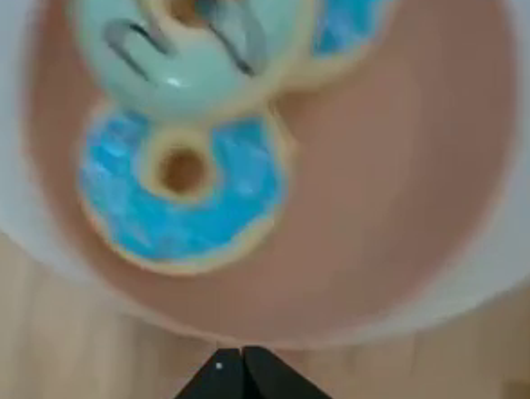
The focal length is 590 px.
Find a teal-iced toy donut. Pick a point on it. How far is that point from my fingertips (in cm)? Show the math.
Where the fingertips would meet: pixel (245, 377), depth ≈ 11.0 cm
Teal-iced toy donut: pixel (181, 185), depth ≈ 22.6 cm
Forward = object depth - fingertip depth = 22.6 - 11.0 = 11.6 cm
Right of the fingertips ≈ -1.4 cm
Down from the fingertips ≈ -5.4 cm
Distance = sqrt(forward^2 + right^2 + down^2) = sqrt(11.6^2 + (-1.4)^2 + (-5.4)^2) = 12.9 cm
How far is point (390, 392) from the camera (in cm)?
25.9
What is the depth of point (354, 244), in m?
0.247
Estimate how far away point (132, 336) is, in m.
0.263
